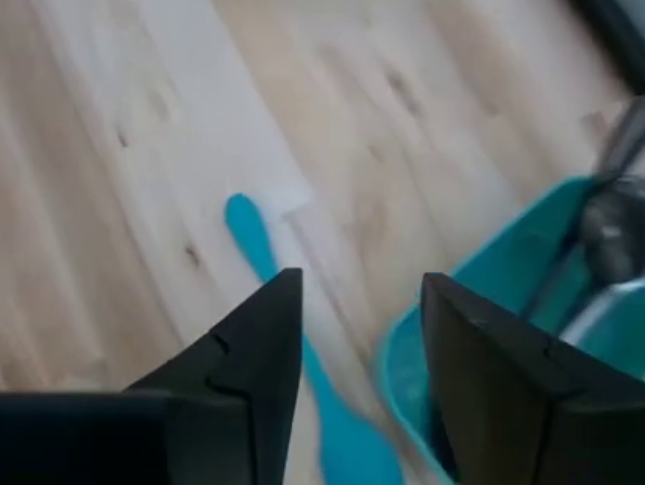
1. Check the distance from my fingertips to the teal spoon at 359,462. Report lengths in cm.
17.8cm
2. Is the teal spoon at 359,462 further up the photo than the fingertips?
no
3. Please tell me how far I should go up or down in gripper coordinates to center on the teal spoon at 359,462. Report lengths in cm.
down: 15.0cm
